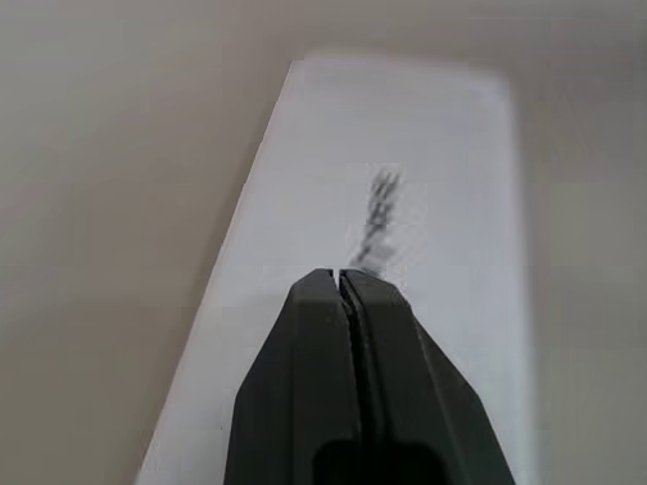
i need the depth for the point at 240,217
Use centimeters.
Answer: around 13.6cm
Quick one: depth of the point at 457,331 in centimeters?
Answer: around 11.9cm
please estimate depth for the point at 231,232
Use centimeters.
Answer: around 13.4cm
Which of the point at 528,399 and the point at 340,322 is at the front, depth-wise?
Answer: the point at 340,322
